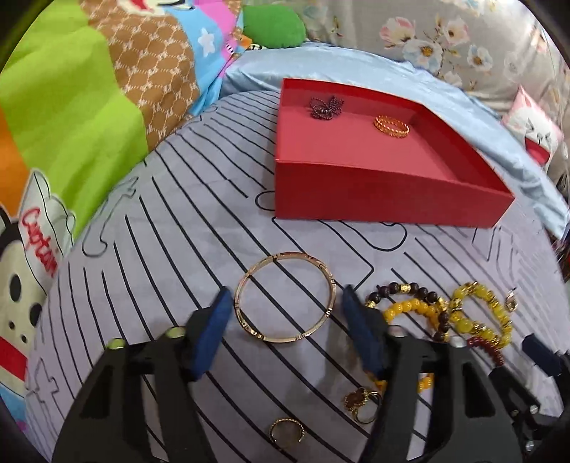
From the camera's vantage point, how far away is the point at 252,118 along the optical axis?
269 millimetres

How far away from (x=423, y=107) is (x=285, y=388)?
0.410 meters

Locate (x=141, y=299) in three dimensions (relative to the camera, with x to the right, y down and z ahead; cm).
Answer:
(-9.1, 4.3, 11.4)

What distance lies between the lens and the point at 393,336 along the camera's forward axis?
0.069m

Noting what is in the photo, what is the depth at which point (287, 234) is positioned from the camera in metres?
0.150

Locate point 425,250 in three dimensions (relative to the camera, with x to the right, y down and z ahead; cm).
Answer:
(11.0, 1.5, 14.6)

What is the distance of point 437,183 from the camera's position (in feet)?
0.401

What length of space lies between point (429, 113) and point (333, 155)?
21.6cm

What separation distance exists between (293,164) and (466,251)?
6.72 inches

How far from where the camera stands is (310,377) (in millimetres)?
96

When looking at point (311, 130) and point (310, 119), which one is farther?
point (310, 119)

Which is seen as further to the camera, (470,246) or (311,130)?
(311,130)

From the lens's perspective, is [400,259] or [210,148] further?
[210,148]

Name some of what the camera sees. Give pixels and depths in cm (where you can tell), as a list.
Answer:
- small gold ring (286, 430)
- gold bangle (285, 297)
- brown stone (360, 401): 8.2 cm
- striped grey bedsheet (171, 227): 14.8 cm

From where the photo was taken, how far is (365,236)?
15.2 cm

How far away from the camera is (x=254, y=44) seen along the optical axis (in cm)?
62.5

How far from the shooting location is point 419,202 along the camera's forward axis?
138 millimetres

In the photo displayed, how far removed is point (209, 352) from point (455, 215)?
0.668 feet
